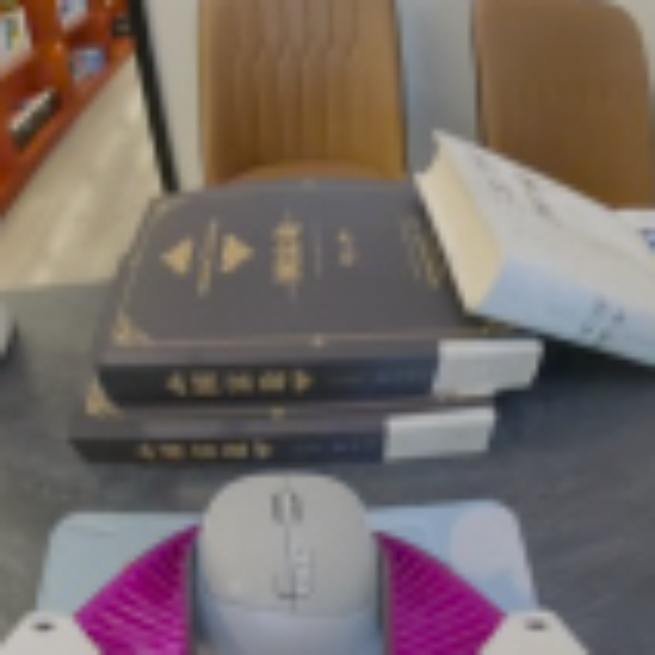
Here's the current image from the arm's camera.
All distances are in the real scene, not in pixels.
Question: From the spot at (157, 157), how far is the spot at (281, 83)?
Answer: 45.5cm

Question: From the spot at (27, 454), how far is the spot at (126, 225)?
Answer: 203.0cm

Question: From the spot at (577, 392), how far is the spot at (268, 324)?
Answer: 20.6cm

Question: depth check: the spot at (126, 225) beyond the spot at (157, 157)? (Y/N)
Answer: Y

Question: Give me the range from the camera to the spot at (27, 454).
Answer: 29.9cm

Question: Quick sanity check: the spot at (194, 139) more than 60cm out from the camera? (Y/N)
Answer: Y

